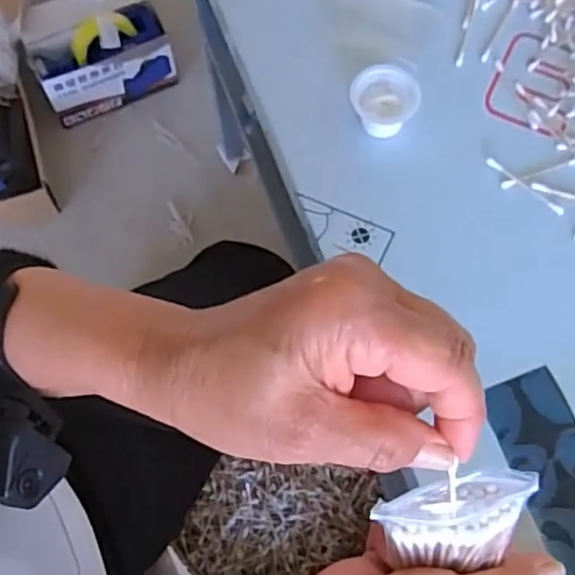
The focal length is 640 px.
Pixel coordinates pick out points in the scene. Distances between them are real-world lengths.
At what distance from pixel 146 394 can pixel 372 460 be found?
81mm

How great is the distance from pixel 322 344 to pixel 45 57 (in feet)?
3.33

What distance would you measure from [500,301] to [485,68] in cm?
20.3

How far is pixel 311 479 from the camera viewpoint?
79.7 cm

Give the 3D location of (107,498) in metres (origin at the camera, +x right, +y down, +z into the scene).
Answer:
(-0.119, 0.141, 0.410)

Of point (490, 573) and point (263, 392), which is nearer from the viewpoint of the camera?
point (263, 392)

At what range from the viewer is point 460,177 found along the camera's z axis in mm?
542

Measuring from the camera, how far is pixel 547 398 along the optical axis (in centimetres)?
45.7

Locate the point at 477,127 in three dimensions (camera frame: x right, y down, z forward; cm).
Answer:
(15.5, -12.4, 55.2)

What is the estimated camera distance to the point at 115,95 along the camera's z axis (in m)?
1.11

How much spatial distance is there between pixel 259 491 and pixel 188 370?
0.60 m

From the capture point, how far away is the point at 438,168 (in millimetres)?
547

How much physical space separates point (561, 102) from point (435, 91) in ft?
0.34

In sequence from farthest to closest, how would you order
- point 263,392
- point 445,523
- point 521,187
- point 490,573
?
point 521,187, point 490,573, point 445,523, point 263,392

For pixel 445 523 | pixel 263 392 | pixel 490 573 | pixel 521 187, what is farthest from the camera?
pixel 521 187

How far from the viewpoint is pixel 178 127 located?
1.12 m

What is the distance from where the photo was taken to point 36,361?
0.24m

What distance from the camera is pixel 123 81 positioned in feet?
3.60

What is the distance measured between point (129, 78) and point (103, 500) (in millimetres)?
831

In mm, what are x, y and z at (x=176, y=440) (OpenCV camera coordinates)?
(-76, 106, 430)

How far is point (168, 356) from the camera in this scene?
8.72 inches

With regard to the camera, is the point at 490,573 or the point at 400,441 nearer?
the point at 400,441
